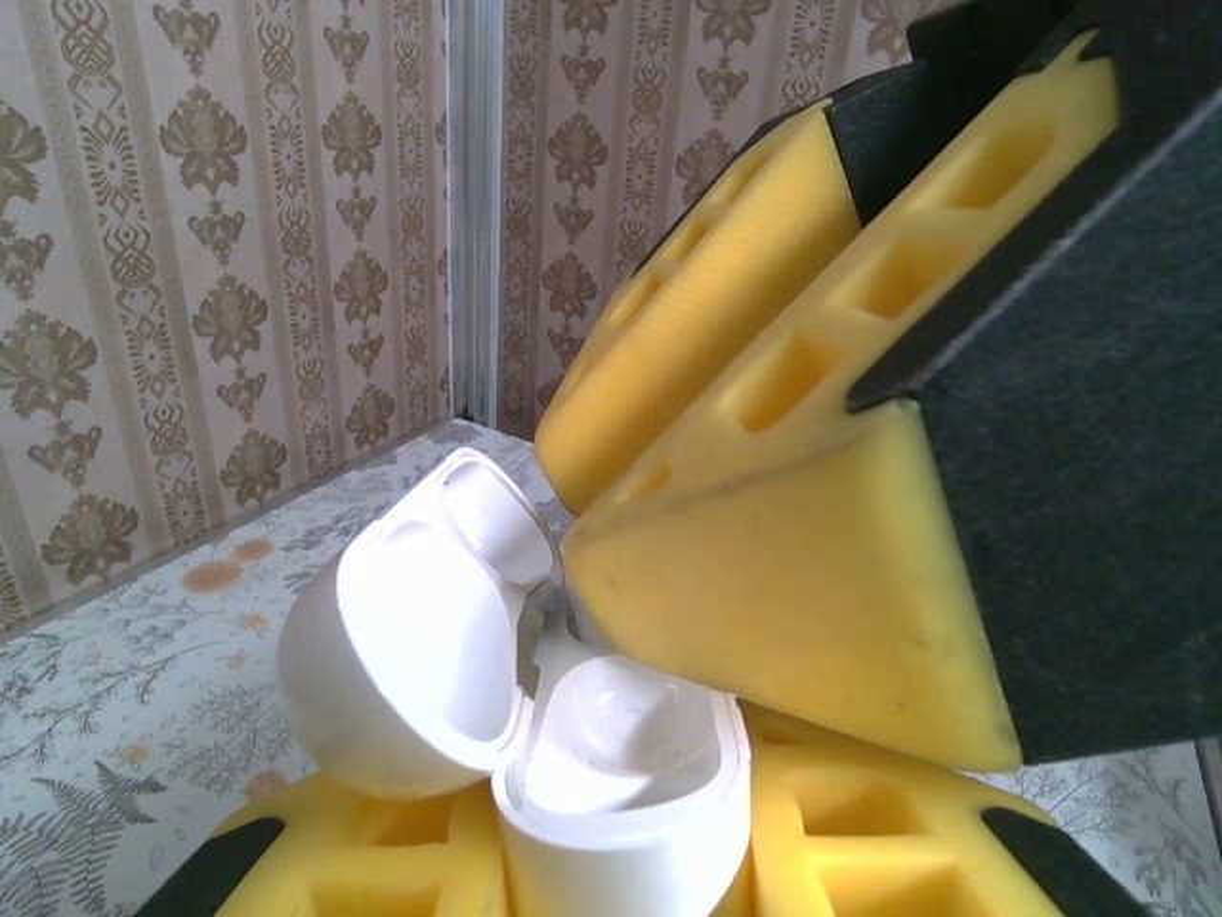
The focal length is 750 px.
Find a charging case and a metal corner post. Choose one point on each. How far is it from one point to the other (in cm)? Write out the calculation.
Charging case: pixel (621, 812), depth ≈ 5.4 cm
Metal corner post: pixel (472, 213), depth ≈ 79.1 cm
Difference across the image ≈ 32.8 cm
Depth difference = 79.1 − 5.4 = 73.7 cm
Total distance = √(difference across the image² + depth difference²) = √(32.8² + 73.7²) = 80.7 cm
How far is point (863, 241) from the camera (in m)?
0.064
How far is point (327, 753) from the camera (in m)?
0.054
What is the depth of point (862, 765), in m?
0.067
